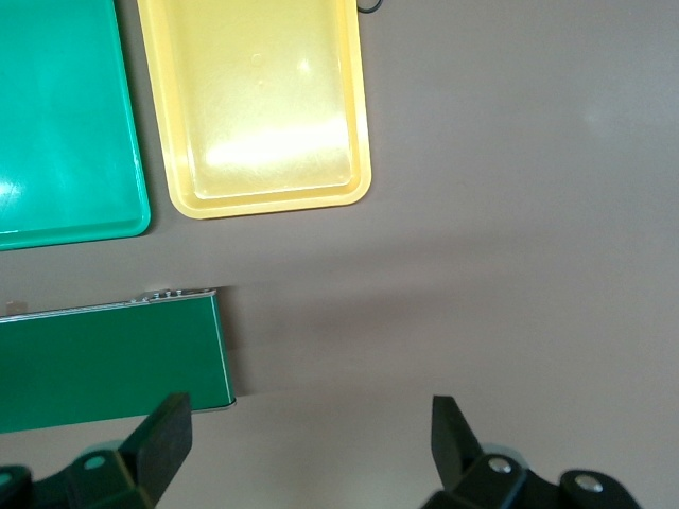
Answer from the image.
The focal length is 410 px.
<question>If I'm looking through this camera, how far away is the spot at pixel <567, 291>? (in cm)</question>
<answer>approx. 59.2 centimeters</answer>
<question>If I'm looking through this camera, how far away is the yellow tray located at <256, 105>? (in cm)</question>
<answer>approx. 54.1 centimeters</answer>
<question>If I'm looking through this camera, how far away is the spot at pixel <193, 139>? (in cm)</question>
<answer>approx. 54.7 centimeters</answer>
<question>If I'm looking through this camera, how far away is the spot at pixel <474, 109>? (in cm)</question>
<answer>approx. 54.8 centimeters</answer>
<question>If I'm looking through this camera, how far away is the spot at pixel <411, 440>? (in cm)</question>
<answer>approx. 62.6 centimeters</answer>
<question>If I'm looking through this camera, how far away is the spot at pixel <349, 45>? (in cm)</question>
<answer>approx. 50.8 centimeters</answer>
